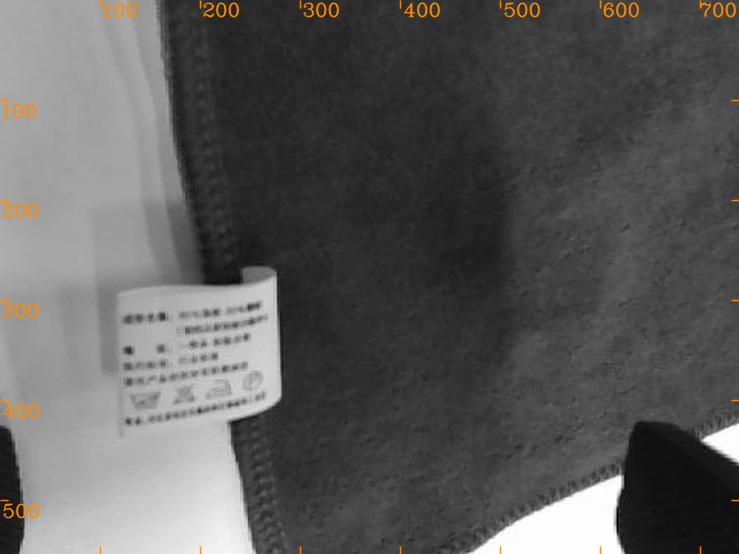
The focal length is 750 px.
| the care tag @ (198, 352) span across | 3 centimetres |
